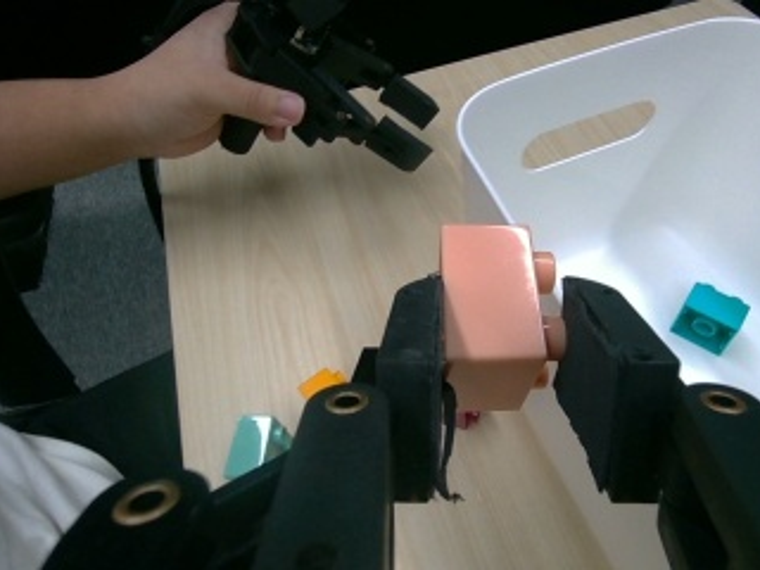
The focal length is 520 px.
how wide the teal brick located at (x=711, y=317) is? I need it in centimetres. It's about 2.9 cm across.
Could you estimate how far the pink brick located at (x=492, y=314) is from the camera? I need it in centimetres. 9.9 cm from the camera.
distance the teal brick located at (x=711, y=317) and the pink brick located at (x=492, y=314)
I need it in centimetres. They're about 22.9 cm apart.
